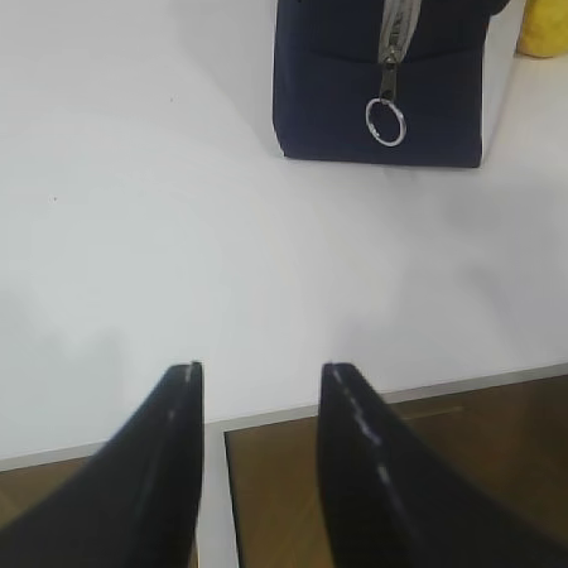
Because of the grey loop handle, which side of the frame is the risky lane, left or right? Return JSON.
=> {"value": "right"}
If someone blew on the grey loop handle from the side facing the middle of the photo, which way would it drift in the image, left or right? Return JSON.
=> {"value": "right"}
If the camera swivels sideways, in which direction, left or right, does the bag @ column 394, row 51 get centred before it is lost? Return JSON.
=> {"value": "right"}
